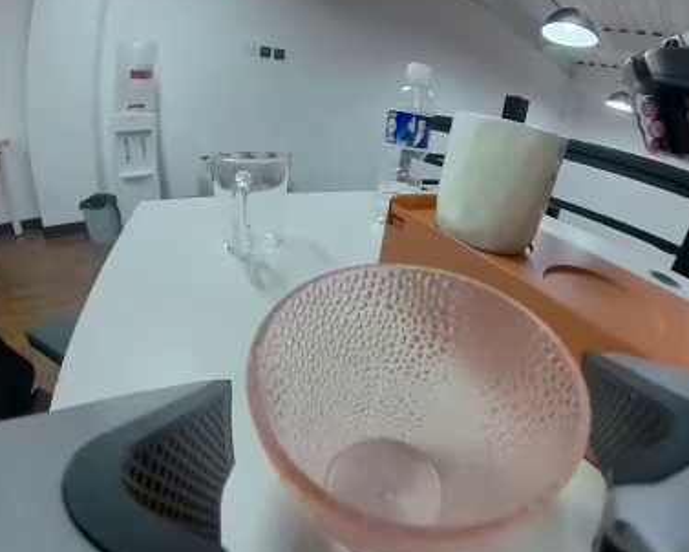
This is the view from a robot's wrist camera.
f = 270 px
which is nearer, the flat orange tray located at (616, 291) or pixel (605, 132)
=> the flat orange tray located at (616, 291)
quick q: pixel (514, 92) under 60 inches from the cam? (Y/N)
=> N
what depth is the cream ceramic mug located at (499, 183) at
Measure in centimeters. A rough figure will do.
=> 14 centimeters
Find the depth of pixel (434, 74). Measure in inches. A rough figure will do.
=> 96 inches
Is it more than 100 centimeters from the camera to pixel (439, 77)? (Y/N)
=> Y
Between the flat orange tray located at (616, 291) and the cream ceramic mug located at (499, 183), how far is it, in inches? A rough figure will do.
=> 4 inches
